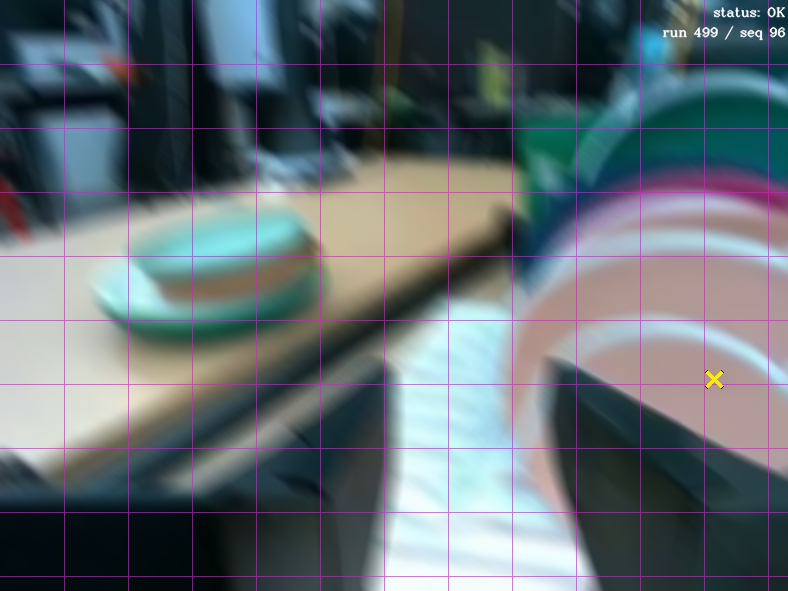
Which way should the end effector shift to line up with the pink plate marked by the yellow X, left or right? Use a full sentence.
The pink plate marked by the yellow X is positioned to the gripper's right.

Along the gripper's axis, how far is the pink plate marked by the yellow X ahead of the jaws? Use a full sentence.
For the fingertips to be even with the pink plate marked by the yellow X, the arm must advance 0.12 m.

